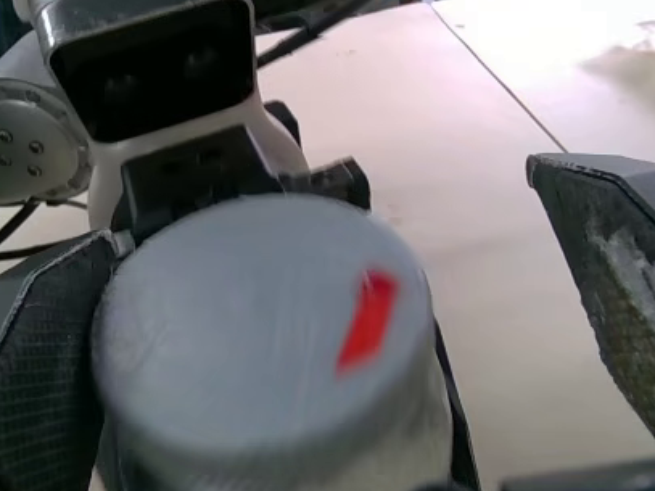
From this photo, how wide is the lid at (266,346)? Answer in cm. Roughly 4.7 cm.
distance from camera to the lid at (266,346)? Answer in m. I'd say 0.082 m.
